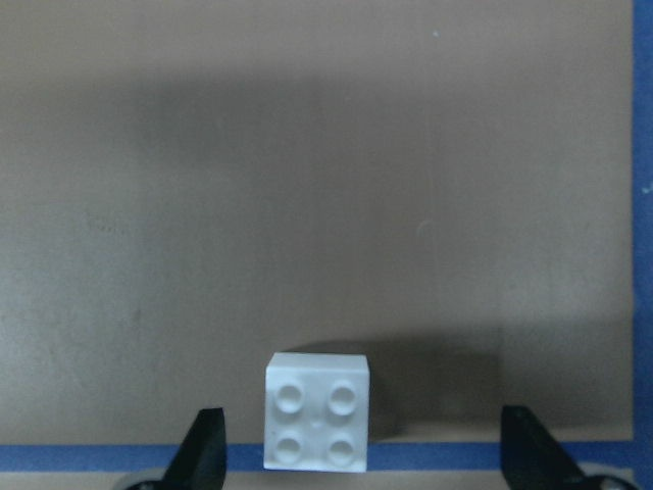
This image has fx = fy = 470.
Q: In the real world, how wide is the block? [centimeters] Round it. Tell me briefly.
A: Width-wise, the block comes in at 3 cm.
